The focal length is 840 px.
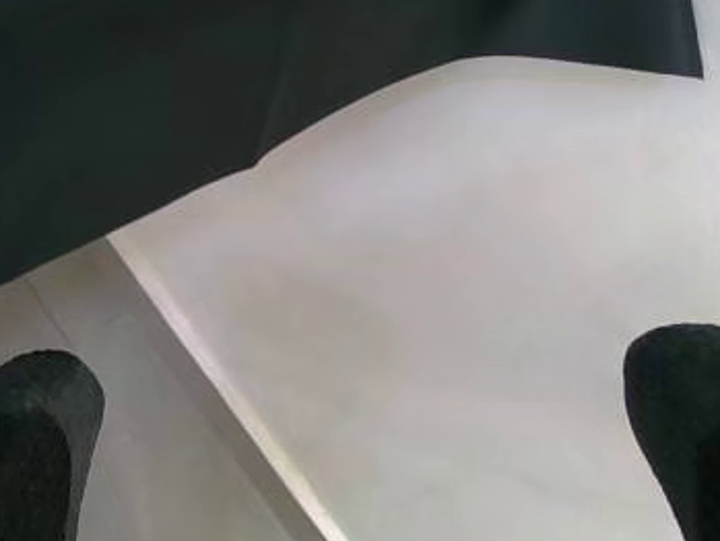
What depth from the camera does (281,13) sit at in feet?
0.929

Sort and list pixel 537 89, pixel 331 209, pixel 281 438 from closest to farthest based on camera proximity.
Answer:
pixel 537 89 → pixel 331 209 → pixel 281 438

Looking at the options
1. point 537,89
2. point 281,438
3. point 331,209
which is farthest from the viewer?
point 281,438

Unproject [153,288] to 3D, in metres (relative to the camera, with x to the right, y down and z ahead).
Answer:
(-0.199, 0.017, 0.803)

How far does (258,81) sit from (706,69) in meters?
0.201

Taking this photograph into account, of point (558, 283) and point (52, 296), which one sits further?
point (52, 296)

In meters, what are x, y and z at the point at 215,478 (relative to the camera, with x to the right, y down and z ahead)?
(-0.141, 0.202, 0.810)

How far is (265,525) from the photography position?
2.648ft

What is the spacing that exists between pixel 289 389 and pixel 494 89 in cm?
38.0

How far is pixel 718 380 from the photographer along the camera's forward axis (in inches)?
3.47

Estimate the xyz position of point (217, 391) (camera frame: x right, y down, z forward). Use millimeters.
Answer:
(-136, 116, 798)

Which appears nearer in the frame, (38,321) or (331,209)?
(331,209)

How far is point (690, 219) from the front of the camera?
41.5 cm

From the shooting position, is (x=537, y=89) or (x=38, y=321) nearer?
(x=537, y=89)

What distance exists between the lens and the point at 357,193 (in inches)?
21.59

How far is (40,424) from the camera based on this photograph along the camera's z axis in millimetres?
80

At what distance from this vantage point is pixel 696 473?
87mm

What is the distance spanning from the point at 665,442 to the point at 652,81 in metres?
0.333

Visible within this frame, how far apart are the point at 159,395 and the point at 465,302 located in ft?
1.332

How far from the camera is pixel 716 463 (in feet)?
0.277

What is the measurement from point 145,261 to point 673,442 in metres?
0.739

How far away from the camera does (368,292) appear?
59.4cm

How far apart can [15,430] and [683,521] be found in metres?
0.068
